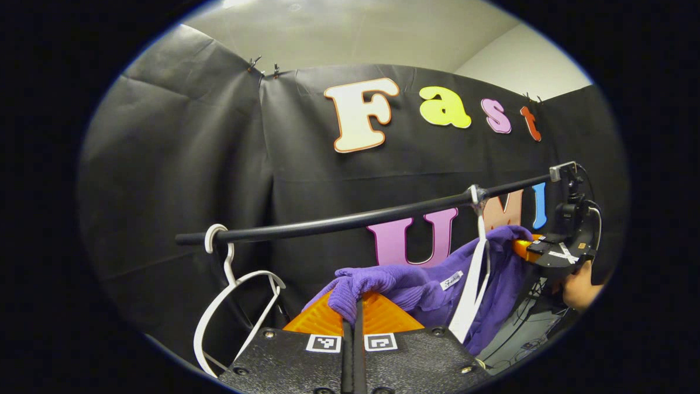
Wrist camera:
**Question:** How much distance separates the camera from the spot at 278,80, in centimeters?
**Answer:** 61.3 cm

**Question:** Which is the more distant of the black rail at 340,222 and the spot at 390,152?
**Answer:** The spot at 390,152

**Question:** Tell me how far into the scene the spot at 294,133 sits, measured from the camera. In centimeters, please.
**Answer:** 57.3 cm

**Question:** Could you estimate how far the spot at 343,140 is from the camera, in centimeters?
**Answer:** 58.1 cm

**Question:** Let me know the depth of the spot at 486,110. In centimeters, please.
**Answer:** 59.0 cm

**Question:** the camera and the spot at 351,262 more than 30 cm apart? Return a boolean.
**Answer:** True

